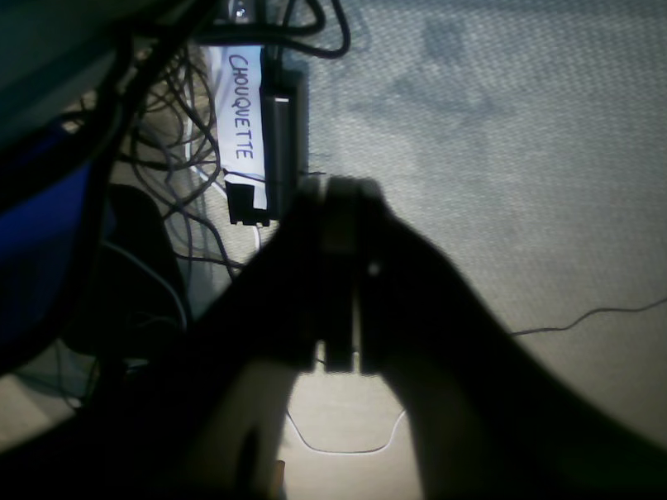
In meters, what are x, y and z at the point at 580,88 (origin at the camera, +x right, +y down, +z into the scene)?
(0.317, -0.207, 0.564)

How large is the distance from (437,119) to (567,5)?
19.4 cm

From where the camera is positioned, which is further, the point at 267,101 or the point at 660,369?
the point at 660,369

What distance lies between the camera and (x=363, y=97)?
0.594 metres

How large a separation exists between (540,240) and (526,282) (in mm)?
85

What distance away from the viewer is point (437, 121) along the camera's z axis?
606 millimetres

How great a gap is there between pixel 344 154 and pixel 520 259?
0.336m

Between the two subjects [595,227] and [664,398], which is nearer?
[595,227]

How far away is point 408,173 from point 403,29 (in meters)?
0.194

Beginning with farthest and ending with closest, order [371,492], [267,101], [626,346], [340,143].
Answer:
[371,492] → [626,346] → [340,143] → [267,101]

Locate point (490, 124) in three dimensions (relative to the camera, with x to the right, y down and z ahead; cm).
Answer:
(21.2, -17.0, 60.2)

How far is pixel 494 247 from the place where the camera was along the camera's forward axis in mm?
718

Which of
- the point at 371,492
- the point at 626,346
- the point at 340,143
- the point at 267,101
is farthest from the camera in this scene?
the point at 371,492

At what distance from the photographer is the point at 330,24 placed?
541 millimetres

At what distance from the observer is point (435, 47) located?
1.803ft

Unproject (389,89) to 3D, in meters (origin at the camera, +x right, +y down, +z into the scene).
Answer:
(0.074, -0.210, 0.585)

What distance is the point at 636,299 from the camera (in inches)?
29.92

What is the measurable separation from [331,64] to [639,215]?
506 mm

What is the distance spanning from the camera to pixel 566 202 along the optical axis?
0.662 m

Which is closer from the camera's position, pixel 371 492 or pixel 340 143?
pixel 340 143

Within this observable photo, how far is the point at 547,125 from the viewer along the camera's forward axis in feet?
1.954

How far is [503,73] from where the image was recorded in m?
0.561

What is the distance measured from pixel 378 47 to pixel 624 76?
31.2 cm
